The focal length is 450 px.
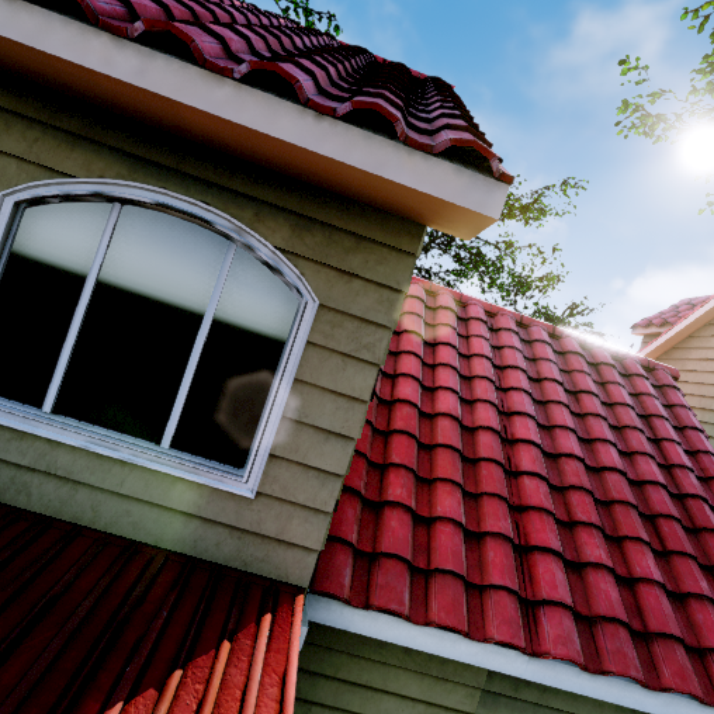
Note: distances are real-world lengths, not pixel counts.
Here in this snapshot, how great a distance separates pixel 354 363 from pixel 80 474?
5.93ft

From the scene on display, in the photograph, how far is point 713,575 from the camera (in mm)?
4782

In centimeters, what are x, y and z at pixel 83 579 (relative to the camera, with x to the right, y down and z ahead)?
(-145, 118, 239)

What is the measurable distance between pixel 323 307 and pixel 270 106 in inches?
45.5

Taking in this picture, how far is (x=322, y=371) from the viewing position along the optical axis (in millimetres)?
2873

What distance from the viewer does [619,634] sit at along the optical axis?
12.8 ft

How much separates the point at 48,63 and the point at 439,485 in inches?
168

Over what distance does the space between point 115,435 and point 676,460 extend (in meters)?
6.38

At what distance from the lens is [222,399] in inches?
113

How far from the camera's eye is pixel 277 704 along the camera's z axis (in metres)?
2.08

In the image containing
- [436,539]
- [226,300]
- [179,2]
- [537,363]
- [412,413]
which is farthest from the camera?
[537,363]

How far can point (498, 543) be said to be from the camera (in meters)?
4.18

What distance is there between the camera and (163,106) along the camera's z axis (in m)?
2.42

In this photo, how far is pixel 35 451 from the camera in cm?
271

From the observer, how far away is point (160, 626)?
7.39ft

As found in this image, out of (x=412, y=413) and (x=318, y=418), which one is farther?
(x=412, y=413)

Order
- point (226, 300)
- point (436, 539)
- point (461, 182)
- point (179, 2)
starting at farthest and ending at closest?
point (436, 539) > point (179, 2) > point (226, 300) > point (461, 182)

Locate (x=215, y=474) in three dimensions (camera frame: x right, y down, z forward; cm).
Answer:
(-88, 73, 281)

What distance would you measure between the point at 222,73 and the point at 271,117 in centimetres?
33

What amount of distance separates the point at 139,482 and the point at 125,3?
9.19 feet

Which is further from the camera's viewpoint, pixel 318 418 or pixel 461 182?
pixel 318 418

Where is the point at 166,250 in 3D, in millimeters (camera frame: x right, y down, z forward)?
(-1202, -673, 2819)

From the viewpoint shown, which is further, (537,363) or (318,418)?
(537,363)
